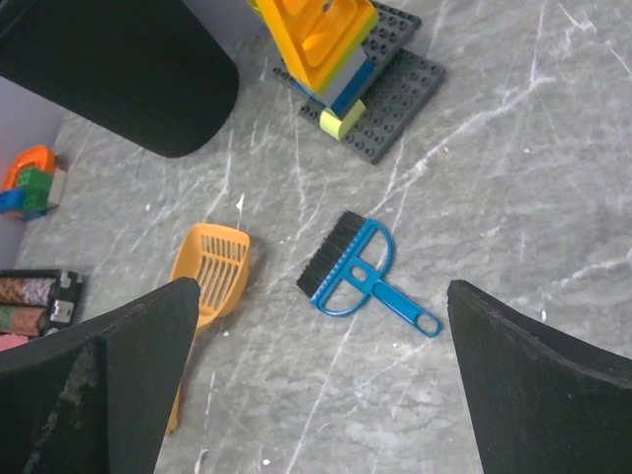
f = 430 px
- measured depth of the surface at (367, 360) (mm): 401
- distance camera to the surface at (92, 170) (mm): 754
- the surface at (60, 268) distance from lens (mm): 703
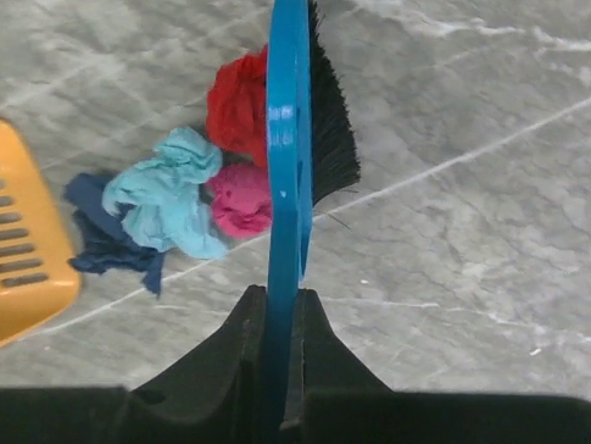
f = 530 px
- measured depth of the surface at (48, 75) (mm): 200
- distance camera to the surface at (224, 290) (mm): 270
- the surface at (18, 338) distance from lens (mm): 279
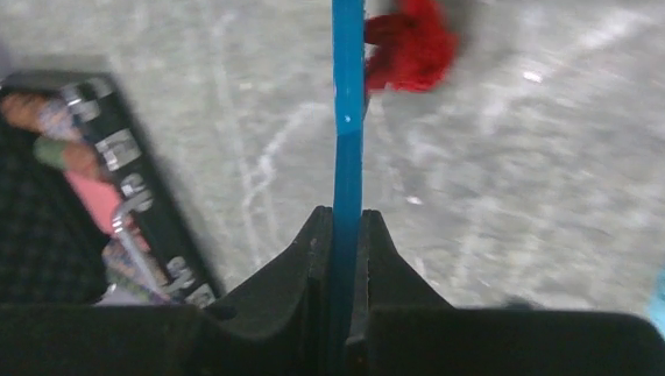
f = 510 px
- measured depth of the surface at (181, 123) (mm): 403
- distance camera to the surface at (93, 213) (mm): 610
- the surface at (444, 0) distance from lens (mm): 197
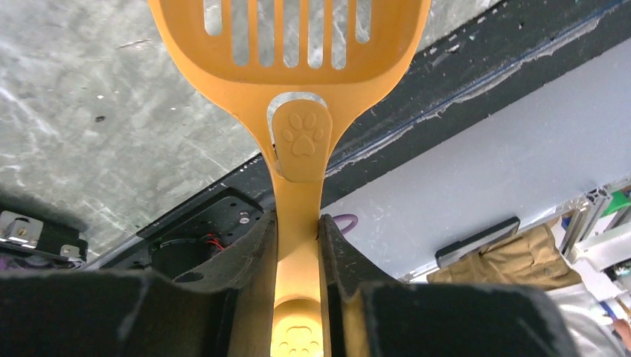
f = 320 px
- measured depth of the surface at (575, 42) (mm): 274
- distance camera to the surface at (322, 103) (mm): 118
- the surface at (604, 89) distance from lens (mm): 340
